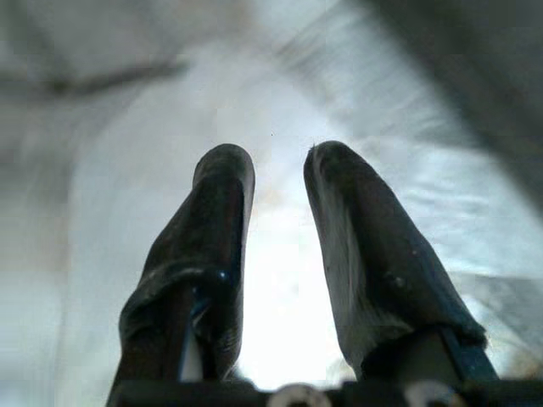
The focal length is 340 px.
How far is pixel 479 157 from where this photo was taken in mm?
841

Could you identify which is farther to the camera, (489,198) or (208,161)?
(489,198)

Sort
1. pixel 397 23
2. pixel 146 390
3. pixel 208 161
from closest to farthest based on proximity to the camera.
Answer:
pixel 146 390
pixel 208 161
pixel 397 23

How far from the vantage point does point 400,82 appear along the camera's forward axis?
2.836ft

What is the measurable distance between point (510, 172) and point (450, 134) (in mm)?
171

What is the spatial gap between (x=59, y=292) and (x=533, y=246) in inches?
46.42

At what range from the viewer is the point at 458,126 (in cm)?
84.2

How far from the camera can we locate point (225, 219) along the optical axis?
2.45 inches

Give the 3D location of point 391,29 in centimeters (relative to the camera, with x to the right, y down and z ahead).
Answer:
(29.8, -41.5, 82.6)

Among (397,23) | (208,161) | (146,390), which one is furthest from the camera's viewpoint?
(397,23)

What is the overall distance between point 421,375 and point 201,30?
916mm

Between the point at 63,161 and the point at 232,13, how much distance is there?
1.901 ft

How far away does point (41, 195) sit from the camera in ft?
2.974

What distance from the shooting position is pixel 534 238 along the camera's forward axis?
0.840 meters

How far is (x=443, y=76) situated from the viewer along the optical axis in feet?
2.747

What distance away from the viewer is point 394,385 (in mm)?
56

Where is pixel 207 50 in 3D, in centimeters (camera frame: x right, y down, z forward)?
(-15.6, -37.4, 85.5)

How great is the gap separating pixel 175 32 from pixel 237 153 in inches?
34.63

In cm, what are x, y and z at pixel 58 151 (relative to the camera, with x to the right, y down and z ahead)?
(-55.4, -12.6, 89.3)

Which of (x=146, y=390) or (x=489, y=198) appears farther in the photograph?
(x=489, y=198)

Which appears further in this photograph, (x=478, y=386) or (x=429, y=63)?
(x=429, y=63)

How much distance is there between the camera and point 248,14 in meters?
0.822

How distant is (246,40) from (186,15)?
0.528 ft
